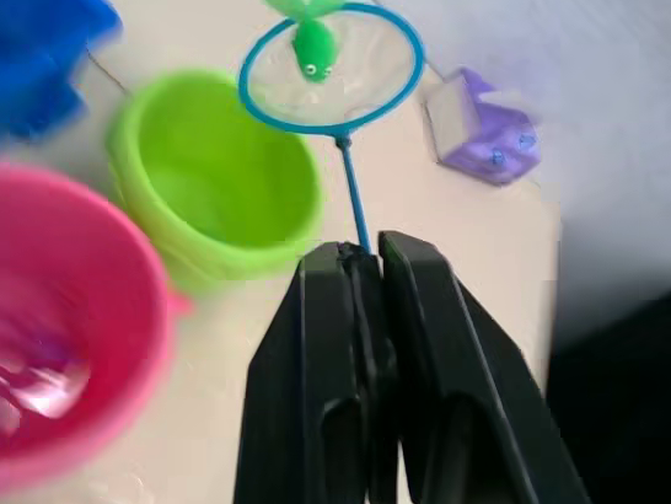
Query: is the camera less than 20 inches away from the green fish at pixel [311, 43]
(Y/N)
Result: Y
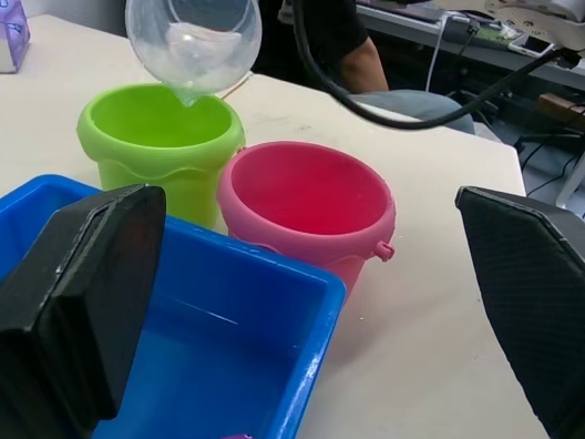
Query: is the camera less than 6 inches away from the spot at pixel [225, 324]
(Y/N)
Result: N
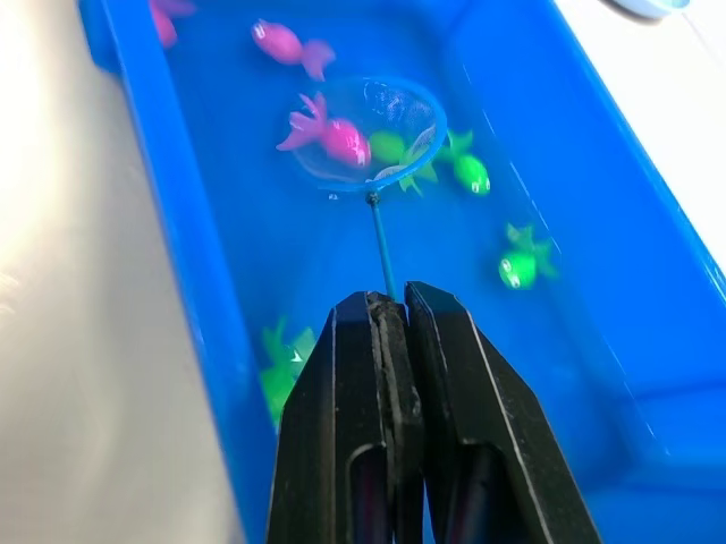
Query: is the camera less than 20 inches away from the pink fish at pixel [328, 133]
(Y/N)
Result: Y
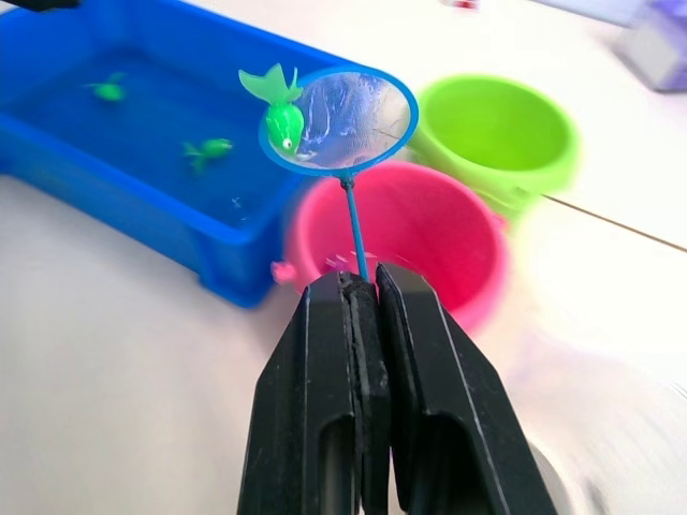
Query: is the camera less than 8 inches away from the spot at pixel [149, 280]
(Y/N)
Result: N
